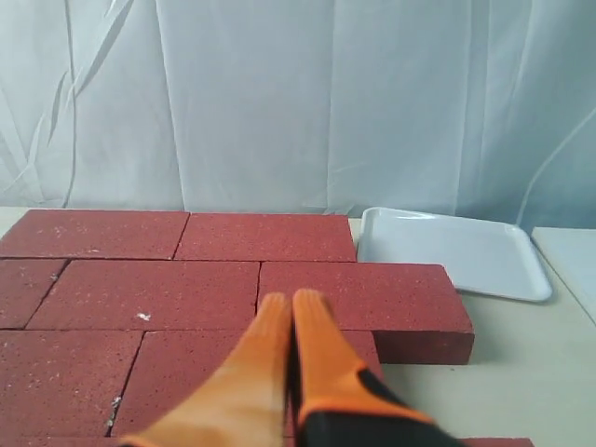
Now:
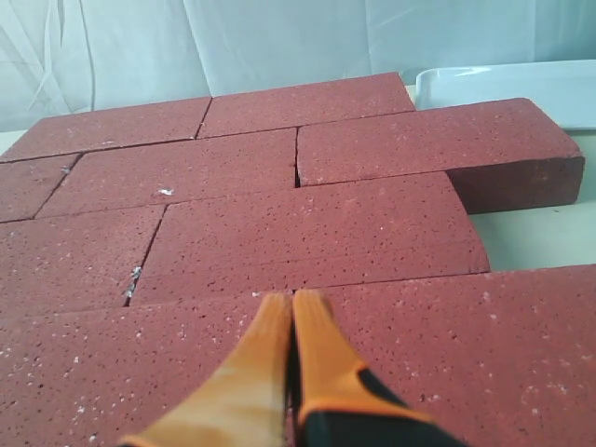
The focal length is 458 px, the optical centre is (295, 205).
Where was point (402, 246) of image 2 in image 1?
hidden
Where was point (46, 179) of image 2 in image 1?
[35, 284]
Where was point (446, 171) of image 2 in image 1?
[372, 332]
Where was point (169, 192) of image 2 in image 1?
[147, 317]
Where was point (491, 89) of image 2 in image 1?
[420, 236]
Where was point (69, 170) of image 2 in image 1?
[57, 278]
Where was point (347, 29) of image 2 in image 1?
[311, 167]
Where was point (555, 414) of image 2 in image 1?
out of view
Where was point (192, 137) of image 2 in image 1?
[169, 257]
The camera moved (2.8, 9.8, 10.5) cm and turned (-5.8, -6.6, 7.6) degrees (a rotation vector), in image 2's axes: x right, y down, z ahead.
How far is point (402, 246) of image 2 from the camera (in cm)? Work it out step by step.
Same point in image 1: hidden, so can't triangulate
Depth ≈ 31.4 cm
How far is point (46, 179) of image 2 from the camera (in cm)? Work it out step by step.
Same point in image 1: (35, 284)
Lens distortion: small
Without the rotation = (35, 284) rotated by (5.8, 6.6, -7.6) degrees = (113, 262)
Shift in y = 262 − 179 = 83 px
Pixels from centre = 262 − 205 = 57 px
Depth = (focal length × move down − pixels from centre × move ahead) / shift = (458 × 9.8 − 57 × 10.5) / 83 = (4488.4 − 598.5) / 83 = 3889.9 / 83 = 46.9 cm
